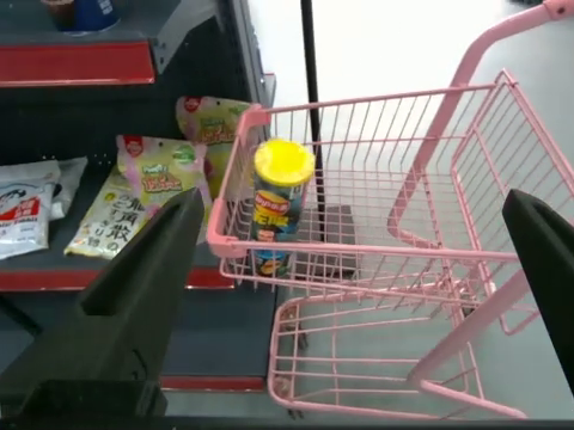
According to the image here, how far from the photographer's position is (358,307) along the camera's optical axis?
117.0cm

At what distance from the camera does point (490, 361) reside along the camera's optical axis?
107.5cm

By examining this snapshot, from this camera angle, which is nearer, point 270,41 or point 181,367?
point 181,367

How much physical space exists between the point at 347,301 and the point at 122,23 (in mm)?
950

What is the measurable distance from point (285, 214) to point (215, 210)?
0.338 feet

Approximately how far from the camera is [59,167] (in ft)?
2.89

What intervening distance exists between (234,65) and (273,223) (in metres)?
0.40

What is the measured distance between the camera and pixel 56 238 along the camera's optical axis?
0.83m

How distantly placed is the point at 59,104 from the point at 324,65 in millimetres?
1746

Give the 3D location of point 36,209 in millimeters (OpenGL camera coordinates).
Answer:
(-498, 10, -828)

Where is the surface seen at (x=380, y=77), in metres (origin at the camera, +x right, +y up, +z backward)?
(0.543, 0.793, -2.215)

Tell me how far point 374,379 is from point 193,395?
0.50 meters

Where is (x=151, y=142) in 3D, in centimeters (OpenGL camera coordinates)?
(-23.1, 12.4, -69.7)

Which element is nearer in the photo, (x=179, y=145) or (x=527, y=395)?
(x=179, y=145)

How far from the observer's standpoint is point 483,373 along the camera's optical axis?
1.06 metres

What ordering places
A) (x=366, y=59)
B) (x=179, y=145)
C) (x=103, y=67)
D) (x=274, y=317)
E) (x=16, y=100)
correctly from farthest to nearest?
(x=366, y=59) → (x=274, y=317) → (x=16, y=100) → (x=179, y=145) → (x=103, y=67)

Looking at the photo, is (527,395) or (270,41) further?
(270,41)

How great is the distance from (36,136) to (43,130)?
28 mm

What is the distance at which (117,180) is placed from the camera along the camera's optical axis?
2.916ft

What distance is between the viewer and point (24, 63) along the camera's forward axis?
444mm

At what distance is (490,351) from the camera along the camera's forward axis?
1.09 metres

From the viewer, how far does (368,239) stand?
4.701 feet

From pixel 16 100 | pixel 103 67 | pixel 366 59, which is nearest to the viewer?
pixel 103 67
